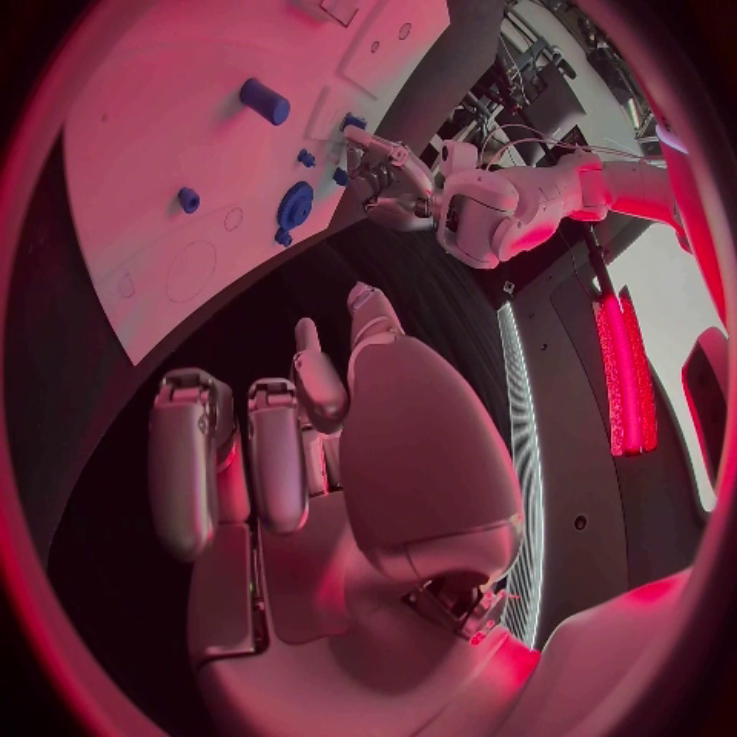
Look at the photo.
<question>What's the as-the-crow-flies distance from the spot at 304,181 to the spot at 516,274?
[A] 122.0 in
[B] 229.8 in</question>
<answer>A</answer>
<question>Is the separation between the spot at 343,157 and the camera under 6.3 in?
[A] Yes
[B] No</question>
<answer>B</answer>
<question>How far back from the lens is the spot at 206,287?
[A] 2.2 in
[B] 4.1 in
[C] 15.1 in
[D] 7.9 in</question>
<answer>D</answer>
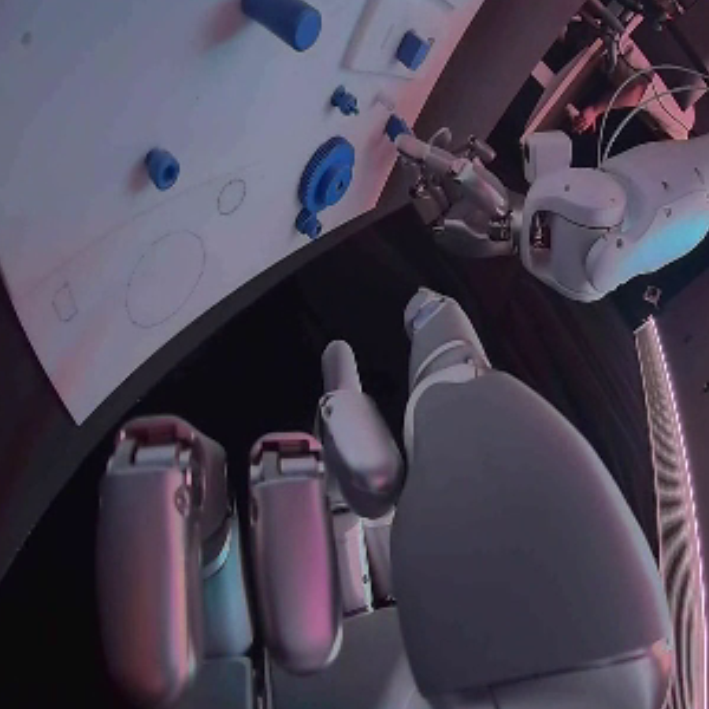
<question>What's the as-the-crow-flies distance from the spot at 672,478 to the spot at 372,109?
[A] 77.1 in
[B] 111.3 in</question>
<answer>A</answer>
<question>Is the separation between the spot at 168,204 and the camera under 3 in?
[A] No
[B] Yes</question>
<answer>A</answer>
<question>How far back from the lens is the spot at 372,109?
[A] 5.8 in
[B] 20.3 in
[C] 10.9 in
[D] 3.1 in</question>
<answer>C</answer>
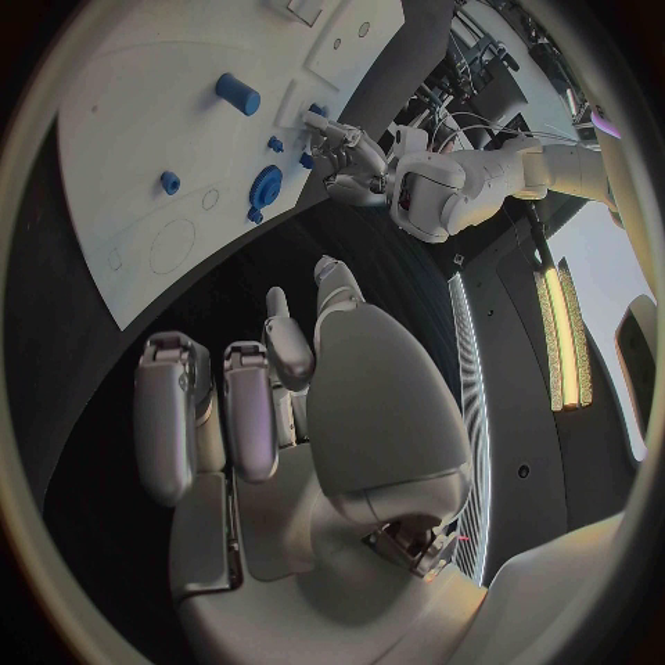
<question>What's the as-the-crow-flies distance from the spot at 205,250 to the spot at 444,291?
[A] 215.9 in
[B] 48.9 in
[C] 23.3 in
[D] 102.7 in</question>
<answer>D</answer>
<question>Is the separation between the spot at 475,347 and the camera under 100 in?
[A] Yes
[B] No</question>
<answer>A</answer>
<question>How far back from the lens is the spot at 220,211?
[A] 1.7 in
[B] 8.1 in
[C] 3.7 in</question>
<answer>B</answer>
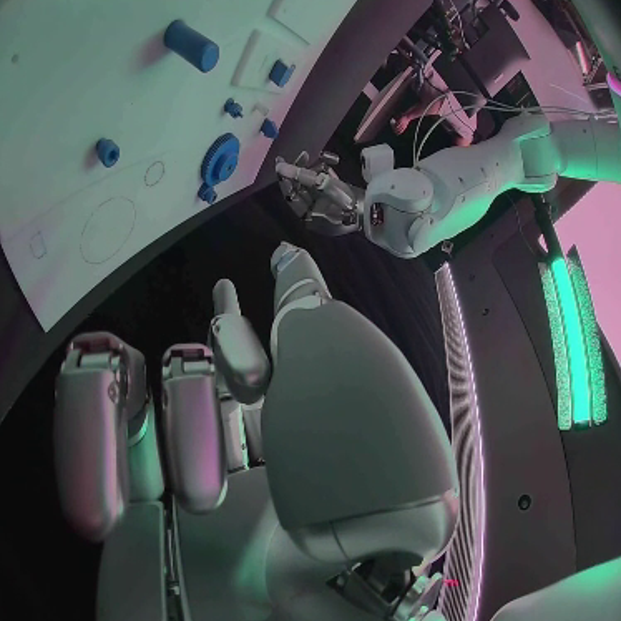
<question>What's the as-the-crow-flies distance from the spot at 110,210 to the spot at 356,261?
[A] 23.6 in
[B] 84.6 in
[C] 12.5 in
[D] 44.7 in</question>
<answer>D</answer>
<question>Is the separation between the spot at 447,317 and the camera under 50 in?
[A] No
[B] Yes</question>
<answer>A</answer>
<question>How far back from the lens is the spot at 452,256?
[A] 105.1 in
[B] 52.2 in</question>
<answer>A</answer>
